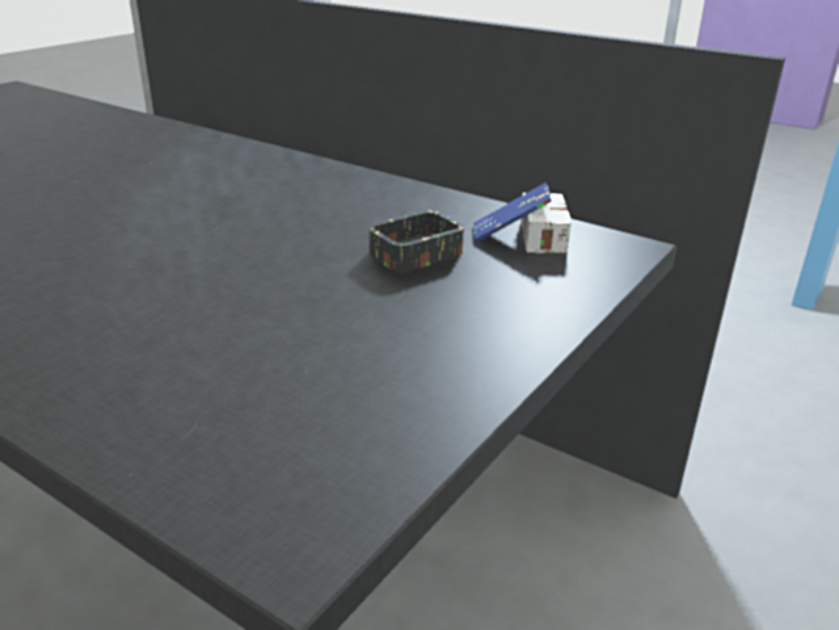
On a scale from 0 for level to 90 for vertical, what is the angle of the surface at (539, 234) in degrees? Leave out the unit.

90

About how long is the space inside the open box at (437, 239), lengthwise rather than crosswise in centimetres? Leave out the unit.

8.3

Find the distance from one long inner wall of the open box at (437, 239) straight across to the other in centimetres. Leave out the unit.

5.7

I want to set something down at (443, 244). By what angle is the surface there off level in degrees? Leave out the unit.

90

